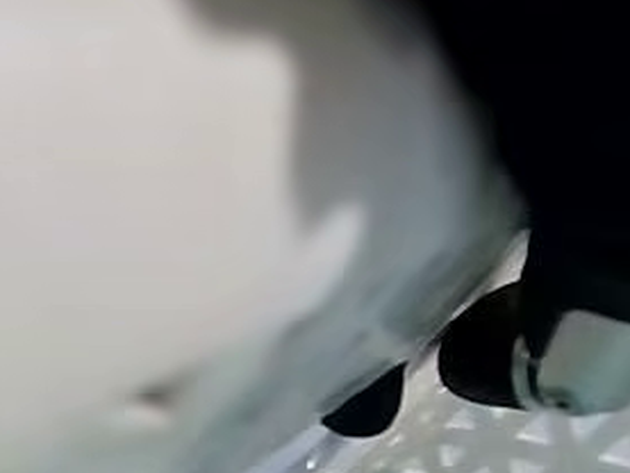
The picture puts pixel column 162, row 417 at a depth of 6.0 centimeters.
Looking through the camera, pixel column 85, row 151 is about 4.3 centimeters away.
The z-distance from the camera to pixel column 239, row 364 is 6.4 centimeters.
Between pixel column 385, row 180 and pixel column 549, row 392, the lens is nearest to pixel column 385, row 180.
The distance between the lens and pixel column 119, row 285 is 4.9 centimeters.
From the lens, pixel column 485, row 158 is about 7.6 centimeters away.
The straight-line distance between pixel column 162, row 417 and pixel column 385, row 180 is 2.9 centimeters.
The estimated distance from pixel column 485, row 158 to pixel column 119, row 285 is 4.2 centimeters.
